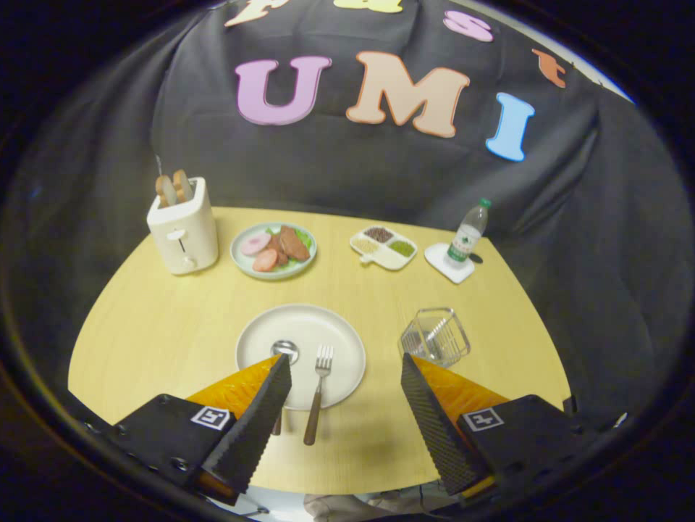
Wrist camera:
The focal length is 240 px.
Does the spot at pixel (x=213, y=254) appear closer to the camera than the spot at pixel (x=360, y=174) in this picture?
Yes.
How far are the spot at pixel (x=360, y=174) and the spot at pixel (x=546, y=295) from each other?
89.4 cm.
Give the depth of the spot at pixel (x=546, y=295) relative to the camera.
69.4 cm.
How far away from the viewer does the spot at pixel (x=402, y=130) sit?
62.3 cm.
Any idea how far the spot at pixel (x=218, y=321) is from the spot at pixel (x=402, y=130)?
75.9 cm.
